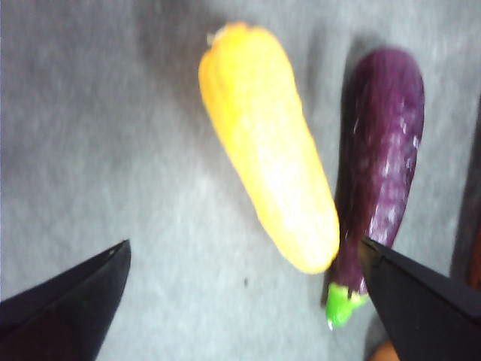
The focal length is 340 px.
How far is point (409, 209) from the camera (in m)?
0.26
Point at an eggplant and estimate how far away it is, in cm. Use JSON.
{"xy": [383, 158], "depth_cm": 19.2}
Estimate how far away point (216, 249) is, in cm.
19.6
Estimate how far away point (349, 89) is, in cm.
21.7
